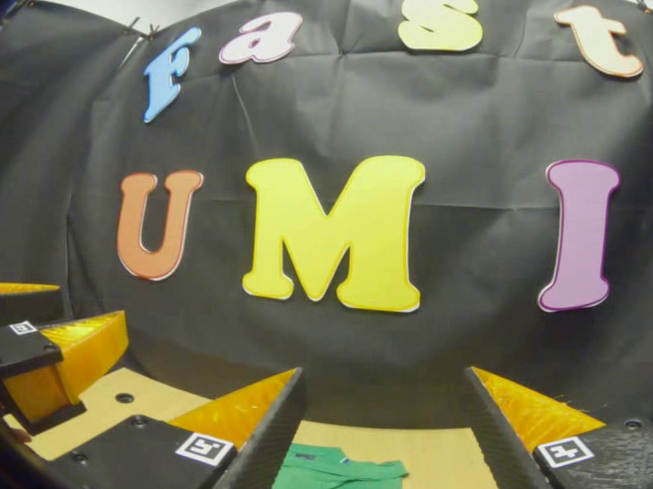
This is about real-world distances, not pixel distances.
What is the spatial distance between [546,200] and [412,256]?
0.857ft

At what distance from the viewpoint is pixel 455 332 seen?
497mm

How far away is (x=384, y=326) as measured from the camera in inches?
20.99

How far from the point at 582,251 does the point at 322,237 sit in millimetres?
464

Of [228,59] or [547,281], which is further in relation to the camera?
[228,59]

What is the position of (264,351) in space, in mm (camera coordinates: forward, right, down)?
(599, -133, 243)

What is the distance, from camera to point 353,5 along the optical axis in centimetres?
60.0

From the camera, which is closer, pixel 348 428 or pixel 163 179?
pixel 348 428

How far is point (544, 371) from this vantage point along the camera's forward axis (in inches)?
18.13

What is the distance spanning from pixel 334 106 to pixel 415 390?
657 mm

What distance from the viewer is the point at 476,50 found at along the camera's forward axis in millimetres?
512

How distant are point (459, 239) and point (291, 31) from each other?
2.363 ft

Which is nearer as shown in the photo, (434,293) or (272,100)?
(434,293)

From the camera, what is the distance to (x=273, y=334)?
591mm

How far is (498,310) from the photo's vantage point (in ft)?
1.546

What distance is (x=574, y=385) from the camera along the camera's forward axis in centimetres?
43.8

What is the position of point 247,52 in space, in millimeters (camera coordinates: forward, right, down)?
(671, -239, -559)

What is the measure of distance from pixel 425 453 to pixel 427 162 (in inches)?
25.48

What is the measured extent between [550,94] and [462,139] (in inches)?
9.45

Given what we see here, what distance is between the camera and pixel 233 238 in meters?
0.625

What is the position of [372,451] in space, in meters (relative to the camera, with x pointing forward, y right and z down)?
(0.504, 0.065, 0.474)
